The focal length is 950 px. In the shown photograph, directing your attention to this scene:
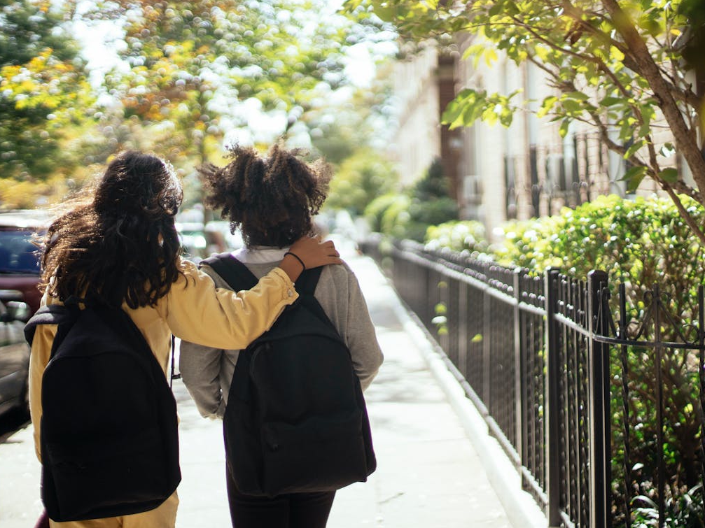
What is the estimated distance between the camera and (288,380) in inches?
116

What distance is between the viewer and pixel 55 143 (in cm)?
1525

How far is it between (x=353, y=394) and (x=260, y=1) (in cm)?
1107

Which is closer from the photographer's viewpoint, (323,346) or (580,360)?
(323,346)

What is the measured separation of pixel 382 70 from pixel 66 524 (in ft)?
195

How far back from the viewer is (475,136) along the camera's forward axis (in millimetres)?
21094

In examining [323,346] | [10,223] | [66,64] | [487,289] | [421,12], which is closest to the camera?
[323,346]

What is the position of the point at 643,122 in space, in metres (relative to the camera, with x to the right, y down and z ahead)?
(1.31, -0.64, 4.28)

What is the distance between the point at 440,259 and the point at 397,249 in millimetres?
7711

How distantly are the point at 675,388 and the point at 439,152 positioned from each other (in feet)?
80.0

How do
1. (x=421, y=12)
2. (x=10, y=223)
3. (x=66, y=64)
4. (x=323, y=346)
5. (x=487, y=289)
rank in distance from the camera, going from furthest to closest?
(x=66, y=64), (x=10, y=223), (x=487, y=289), (x=421, y=12), (x=323, y=346)

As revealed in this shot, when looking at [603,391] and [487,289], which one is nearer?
[603,391]

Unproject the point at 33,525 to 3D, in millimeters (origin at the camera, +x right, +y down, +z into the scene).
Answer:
(-1741, 1428, 5239)

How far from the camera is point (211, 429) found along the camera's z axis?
7.61 metres

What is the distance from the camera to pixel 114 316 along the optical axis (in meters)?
2.96

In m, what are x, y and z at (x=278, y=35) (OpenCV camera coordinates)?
(-1.03, -3.21, 13.36)

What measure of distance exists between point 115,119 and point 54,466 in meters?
16.7

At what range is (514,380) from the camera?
5.77 metres

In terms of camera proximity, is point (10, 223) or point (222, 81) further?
point (222, 81)

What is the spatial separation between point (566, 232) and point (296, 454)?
2.85 metres

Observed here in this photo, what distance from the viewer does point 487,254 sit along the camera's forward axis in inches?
485

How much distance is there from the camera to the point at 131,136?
29.9 metres

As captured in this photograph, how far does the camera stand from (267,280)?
10.0ft
